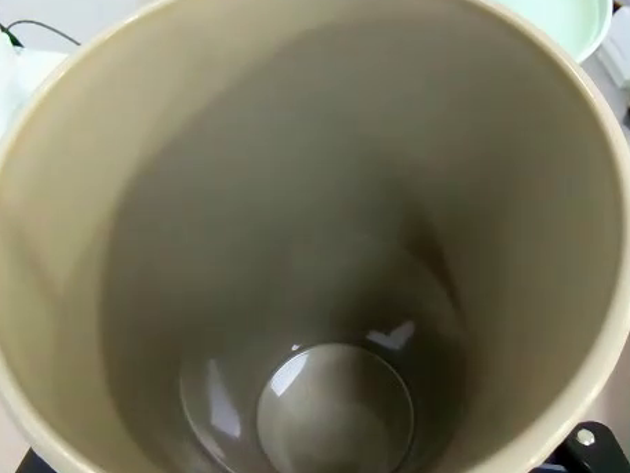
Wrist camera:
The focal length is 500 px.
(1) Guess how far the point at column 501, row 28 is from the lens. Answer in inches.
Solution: 3.9
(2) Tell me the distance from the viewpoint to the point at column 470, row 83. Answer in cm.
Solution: 11.2
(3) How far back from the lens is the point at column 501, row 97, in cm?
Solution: 10.7
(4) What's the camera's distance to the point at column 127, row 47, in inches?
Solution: 4.2
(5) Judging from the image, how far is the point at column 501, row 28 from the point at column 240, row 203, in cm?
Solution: 9.1
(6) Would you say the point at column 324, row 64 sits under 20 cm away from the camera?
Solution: yes
